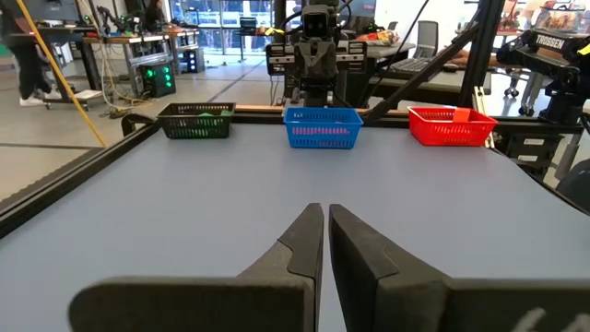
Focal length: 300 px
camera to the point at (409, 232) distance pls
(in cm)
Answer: 36.0 centimetres
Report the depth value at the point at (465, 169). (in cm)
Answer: 52.3 centimetres
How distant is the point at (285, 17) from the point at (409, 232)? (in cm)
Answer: 105.3 centimetres
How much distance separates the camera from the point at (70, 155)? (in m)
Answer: 2.599 metres
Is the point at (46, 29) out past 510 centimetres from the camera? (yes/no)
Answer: no
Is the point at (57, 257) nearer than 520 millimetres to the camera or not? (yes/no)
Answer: yes
